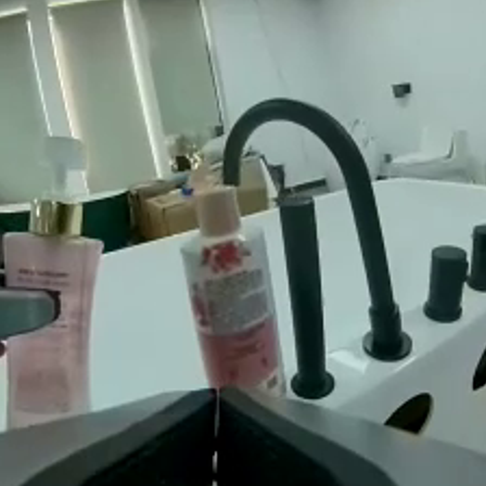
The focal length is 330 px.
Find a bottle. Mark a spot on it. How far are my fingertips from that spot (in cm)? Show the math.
Where the fingertips would meet: pixel (201, 385), depth: about 10.7 cm
Bottle: pixel (222, 259), depth: about 22.1 cm
Forward = object depth - fingertip depth = 22.1 - 10.7 = 11.4 cm
Right of the fingertips: about 0.7 cm
Down from the fingertips: about -3.4 cm
Total distance = sqrt(forward^2 + right^2 + down^2) = sqrt(11.4^2 + 0.7^2 + (-3.4)^2) = 11.9 cm
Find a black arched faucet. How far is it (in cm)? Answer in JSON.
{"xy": [387, 343], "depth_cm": 31.0}
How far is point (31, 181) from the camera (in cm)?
296.1
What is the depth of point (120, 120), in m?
3.16
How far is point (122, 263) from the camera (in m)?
0.81
